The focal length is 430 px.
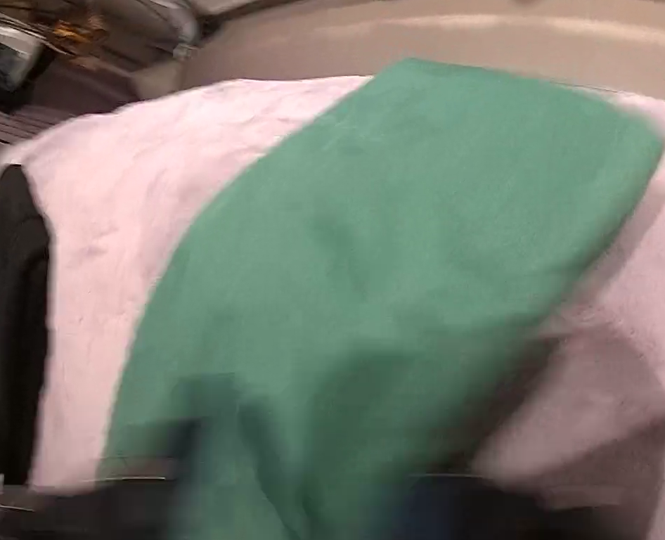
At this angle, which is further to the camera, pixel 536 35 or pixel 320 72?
pixel 320 72

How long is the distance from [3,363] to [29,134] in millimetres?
1373

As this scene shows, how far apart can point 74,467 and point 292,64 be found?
1037 mm

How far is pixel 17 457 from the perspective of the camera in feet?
1.276

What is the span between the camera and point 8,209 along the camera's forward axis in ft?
1.319

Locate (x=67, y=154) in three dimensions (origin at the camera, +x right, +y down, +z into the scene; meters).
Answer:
(-0.250, -0.112, 0.341)

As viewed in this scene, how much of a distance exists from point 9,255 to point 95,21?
4.355 ft

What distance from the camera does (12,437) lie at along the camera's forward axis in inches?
14.60

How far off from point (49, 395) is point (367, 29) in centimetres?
95.8

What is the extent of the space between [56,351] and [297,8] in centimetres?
113.6

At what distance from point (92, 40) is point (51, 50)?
0.503 feet

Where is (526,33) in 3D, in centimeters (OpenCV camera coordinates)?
(37.4, -43.9, 65.4)

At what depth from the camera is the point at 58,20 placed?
105.4 centimetres

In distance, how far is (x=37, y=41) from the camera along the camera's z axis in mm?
982

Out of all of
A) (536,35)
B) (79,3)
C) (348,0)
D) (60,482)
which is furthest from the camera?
(79,3)

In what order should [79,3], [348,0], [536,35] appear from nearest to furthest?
[536,35], [348,0], [79,3]

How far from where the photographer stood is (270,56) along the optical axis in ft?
3.614

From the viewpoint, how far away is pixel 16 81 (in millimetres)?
1040

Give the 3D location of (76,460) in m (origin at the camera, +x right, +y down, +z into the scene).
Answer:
(-0.211, 0.162, 0.287)

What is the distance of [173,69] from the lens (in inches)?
58.67

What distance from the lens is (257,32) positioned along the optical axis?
116.7 cm
